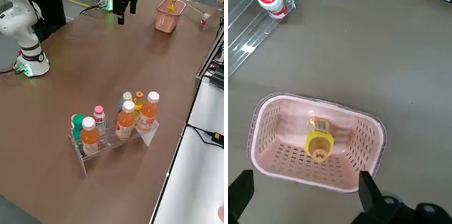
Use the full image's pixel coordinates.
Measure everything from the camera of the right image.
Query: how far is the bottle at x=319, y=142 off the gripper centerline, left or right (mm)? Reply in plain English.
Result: The side-to-side move that centers the gripper on the bottle at x=319, y=142 is 10 mm right.
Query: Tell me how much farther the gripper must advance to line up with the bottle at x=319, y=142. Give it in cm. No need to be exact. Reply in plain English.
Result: The bottle at x=319, y=142 lies ahead of the gripper tips, along the gripper axis, by 23 cm.
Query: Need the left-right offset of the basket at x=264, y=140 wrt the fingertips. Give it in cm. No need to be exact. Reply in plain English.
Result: The TCP must translate sideways to align with the basket at x=264, y=140, by 13 cm left.
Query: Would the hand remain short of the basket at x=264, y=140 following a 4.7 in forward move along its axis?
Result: yes
